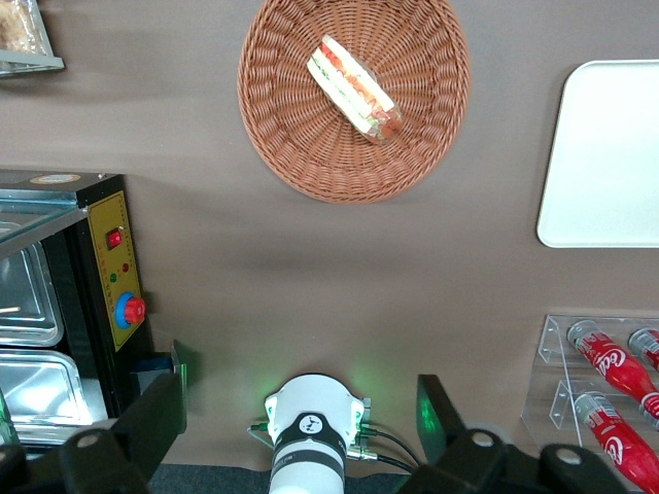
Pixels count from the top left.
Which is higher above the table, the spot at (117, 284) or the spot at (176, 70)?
the spot at (117, 284)
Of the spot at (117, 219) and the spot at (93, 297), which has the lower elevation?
the spot at (117, 219)
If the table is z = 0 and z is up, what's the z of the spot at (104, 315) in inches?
4.7 inches
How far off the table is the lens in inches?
23.6 inches
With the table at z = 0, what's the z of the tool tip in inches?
18.4 inches
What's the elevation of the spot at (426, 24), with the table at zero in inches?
1.2 inches
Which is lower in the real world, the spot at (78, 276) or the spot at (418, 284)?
the spot at (418, 284)
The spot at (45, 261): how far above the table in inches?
5.4 inches
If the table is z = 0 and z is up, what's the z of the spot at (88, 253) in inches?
4.9 inches
